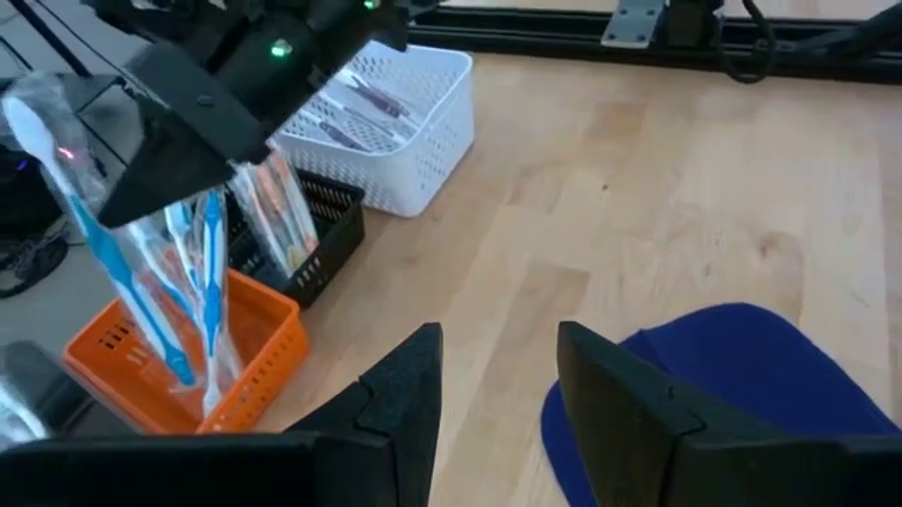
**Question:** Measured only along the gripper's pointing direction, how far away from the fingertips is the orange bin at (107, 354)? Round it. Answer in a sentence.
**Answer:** I'd say 0.21 metres.

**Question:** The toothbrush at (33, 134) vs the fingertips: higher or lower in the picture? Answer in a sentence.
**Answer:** In the picture, the toothbrush at (33, 134) appears higher than the fingertips.

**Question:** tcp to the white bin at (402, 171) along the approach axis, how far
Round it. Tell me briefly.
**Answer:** Around 0.27 metres to go.

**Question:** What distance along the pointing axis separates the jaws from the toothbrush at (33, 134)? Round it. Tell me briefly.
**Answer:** About 0.17 metres, forward only.

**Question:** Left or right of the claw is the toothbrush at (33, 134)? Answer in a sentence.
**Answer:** Pretty sure it's left.

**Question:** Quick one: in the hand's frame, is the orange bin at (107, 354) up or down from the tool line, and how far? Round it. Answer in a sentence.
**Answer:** You'd move 0.13 metres down.

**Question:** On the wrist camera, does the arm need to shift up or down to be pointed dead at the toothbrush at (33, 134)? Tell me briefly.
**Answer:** Needs to go up.

